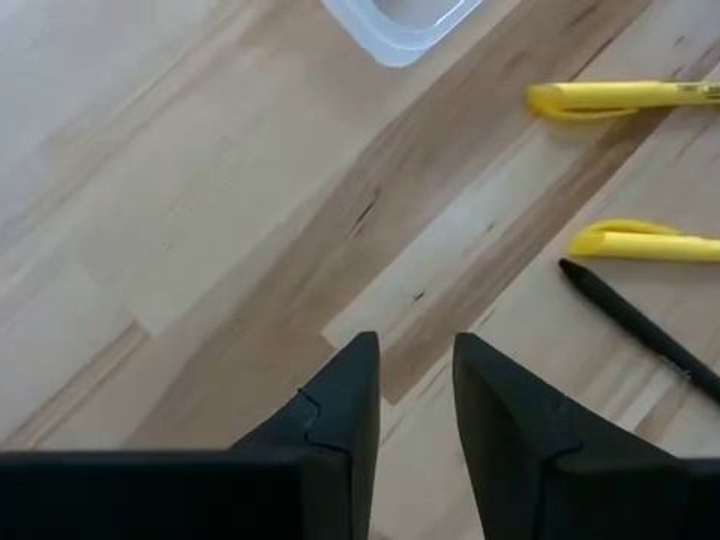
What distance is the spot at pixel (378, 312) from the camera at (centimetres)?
20.5 centimetres.
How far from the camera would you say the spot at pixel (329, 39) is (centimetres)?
21.3 centimetres.
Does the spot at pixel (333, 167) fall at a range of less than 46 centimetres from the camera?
Yes.
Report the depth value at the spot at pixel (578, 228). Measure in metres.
0.219 metres.
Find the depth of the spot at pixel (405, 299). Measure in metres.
0.207 metres.
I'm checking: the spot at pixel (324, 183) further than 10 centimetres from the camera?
Yes.
